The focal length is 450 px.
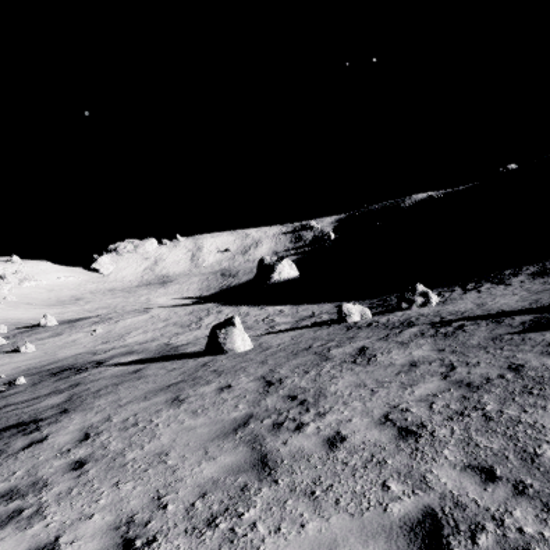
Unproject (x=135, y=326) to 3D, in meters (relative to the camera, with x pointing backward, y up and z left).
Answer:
(-34.43, -4.22, 11.27)

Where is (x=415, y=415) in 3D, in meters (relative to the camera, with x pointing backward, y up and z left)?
(-7.29, -2.21, -2.12)

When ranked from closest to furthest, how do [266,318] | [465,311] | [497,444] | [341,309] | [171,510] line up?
[171,510] → [497,444] → [465,311] → [341,309] → [266,318]

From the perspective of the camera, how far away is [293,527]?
4.82 metres

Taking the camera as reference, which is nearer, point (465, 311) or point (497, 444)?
point (497, 444)

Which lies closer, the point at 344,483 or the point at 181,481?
the point at 344,483

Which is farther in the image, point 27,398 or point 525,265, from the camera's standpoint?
point 525,265

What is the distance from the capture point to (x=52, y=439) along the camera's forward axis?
8316 mm

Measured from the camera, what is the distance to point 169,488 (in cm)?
595

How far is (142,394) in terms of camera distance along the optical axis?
10.9 metres

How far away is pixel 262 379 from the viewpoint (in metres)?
10.7

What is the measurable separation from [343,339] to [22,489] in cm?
1021

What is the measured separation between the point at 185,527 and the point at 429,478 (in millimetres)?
2877

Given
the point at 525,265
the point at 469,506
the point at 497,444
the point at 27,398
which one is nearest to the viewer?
the point at 469,506

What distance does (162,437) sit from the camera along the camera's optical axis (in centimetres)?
776

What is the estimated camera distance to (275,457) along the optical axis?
6494 millimetres

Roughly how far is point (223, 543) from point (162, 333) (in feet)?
88.4

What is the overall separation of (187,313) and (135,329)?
220 inches

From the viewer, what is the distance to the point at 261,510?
5.19m

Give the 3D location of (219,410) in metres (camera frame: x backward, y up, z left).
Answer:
(-8.87, -2.73, 1.17)

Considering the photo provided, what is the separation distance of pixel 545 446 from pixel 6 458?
330 inches

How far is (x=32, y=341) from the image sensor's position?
31880 mm

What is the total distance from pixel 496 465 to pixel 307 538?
247 cm
